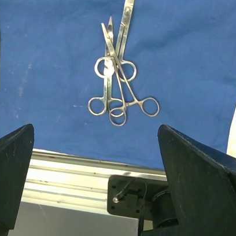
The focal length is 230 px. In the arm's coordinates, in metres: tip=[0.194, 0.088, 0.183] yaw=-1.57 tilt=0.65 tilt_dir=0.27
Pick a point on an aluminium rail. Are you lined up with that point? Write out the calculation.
Aluminium rail: pixel (59, 176)
Where the gripper would land if lowered vertically: (121, 83)
Gap right in the image ≈ -0.099 m
Gap up in the image ≈ -0.162 m
Image right, in the arm's axes = (cos(yaw), sin(yaw)) = (cos(-1.57), sin(-1.57)) = (0.001, -1.000)
Image up, in the arm's axes = (-sin(yaw), cos(yaw)) = (1.000, 0.001)
Move = gap right * image right + gap up * image up = -0.099 * (0.001, -1.000) + (-0.162) * (1.000, 0.001) = (-0.162, 0.099) m
Goal = tip + move = (0.194, 0.088) + (-0.162, 0.099) = (0.032, 0.187) m
Distance to move = sqrt((-0.162)^2 + 0.099^2) = 0.190 m
Lined up (within 0.02 m)? 0.190 >= 0.02, so no
